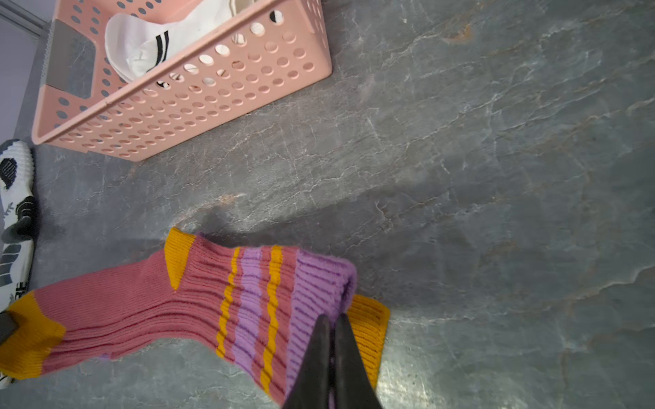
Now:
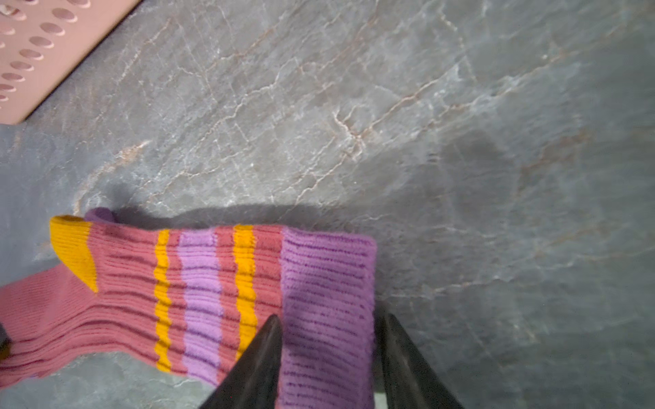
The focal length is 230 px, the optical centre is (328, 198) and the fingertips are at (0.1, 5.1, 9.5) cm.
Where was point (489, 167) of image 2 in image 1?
[463, 251]
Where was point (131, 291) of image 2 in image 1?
[207, 290]
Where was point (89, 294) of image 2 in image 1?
[168, 290]
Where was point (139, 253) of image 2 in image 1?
[221, 263]
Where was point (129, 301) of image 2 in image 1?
[204, 298]
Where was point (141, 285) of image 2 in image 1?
[217, 286]
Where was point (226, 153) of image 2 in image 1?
[300, 213]
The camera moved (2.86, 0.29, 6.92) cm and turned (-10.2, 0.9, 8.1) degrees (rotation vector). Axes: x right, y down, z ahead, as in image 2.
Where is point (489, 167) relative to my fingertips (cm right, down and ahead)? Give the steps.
Same point in image 1: (463, 251)
Lens distortion: small
Without the rotation = (463, 251) rotated by (10.2, -0.9, -8.1) degrees = (459, 190)
Disparity in x = 459 − 489 = -30 px
Pixels from centre = 459 − 328 = 131 px
Depth = (focal length × move right − pixels from centre × move ahead) ÷ disparity = (230 × 2.86 − 131 × 6.92) ÷ (-30) = (657.8 − 906.52) ÷ (-30) = -248.72 ÷ (-30) = 8.3 cm
Right of the camera = (x − centre x) × depth ÷ focal length = (489 − 328) × 8.3 ÷ 230 = 5.8 cm
Down from the camera = (y − centre y) × depth ÷ focal length = (167 − 198) × 8.3 ÷ 230 = -1.1 cm
Offset = (right, down, depth) − fingertips = (5.8, -1.1, 8.3) − (0.1, 5.1, 9.5) = (5.7, -6.2, -1.2) cm
Between the fingers? no
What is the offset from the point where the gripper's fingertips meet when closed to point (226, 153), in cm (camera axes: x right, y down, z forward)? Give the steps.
Same point in image 1: (300, 213)
Lens distortion: small
Without the rotation = (300, 213) rotated by (10.2, -0.9, -8.1) degrees = (296, 176)
Disparity in x = 296 − 226 = 70 px
Pixels from centre = 296 − 328 = -32 px
Depth = (focal length × move right − pixels from centre × move ahead) ÷ disparity = (230 × 2.86 − (-32) × 6.92) ÷ 70 = (657.8 − (-221.44)) ÷ 70 = 879.24 ÷ 70 = 12.6 cm
Right of the camera ≈ -5.6 cm
Down from the camera ≈ -2.3 cm
Offset = (right, down, depth) − fingertips = (-5.6, -2.3, 12.6) − (0.1, 5.1, 9.5) = (-5.7, -7.4, 3.1) cm
Between the fingers? no
